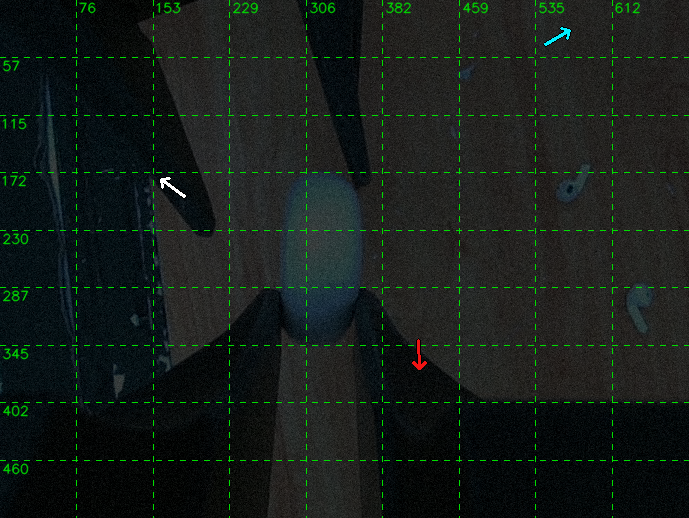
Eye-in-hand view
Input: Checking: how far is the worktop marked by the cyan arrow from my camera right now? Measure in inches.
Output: roughly 14.3 inches
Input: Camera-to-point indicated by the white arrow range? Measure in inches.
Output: roughly 5.9 inches
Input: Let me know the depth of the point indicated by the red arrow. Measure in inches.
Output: roughly 3.6 inches
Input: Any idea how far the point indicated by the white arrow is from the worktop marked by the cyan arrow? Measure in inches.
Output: roughly 12.9 inches
